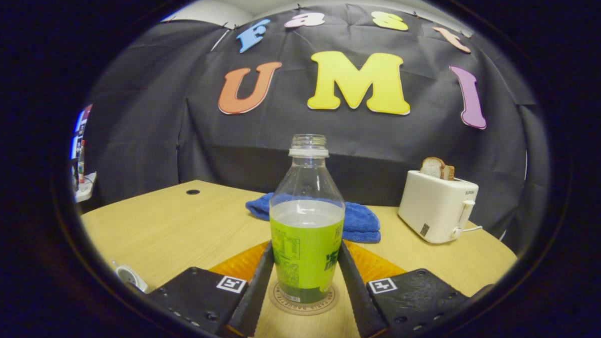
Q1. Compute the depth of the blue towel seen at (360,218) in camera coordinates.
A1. 34.3 cm

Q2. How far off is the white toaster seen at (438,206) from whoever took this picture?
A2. 23.3 cm

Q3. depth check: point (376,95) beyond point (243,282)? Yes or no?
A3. Yes

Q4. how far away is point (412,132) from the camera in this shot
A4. 40.4 cm

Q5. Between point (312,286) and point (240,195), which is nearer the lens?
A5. Point (312,286)

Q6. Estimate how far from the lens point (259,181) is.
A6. 62.3 cm

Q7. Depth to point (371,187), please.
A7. 48.2 cm

